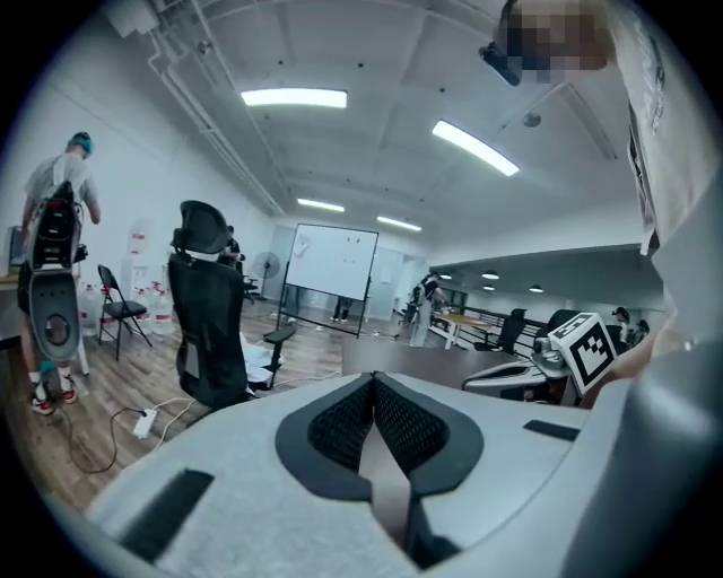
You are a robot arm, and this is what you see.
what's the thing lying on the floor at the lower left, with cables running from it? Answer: It's a white power strip.
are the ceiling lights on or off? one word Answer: On
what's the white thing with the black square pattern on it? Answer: It's a block with a black and white fiducial marker on its face.
What's the depth to pixel (498, 177)? Answer: 2.57 meters
What is the depth value of the whiteboard at pixel (330, 262)? Answer: 2.19 meters
Tell me if the point at pixel (429, 359) is beyond 1.3 meters from the camera. Answer: No
Is pixel (246, 254) set back farther from the camera than pixel (525, 248)? Answer: Yes
